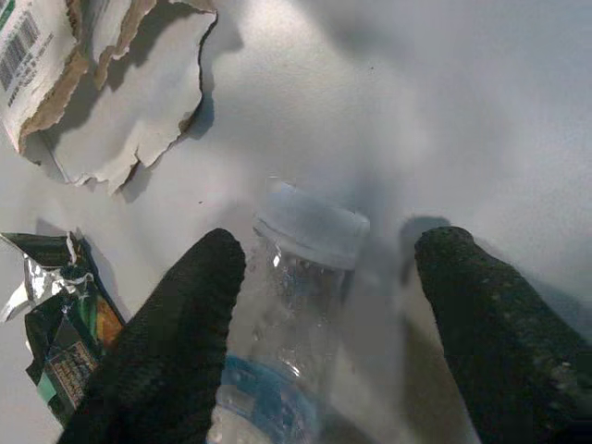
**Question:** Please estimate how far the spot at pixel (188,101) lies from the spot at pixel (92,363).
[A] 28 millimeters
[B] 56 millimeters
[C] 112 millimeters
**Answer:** C

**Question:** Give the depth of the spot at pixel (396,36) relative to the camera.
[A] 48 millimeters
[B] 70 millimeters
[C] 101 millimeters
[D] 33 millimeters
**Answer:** C

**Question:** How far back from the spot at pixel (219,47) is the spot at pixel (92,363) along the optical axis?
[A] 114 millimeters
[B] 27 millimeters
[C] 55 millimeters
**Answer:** B

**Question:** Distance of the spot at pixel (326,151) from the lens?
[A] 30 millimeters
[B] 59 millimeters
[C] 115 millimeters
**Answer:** C

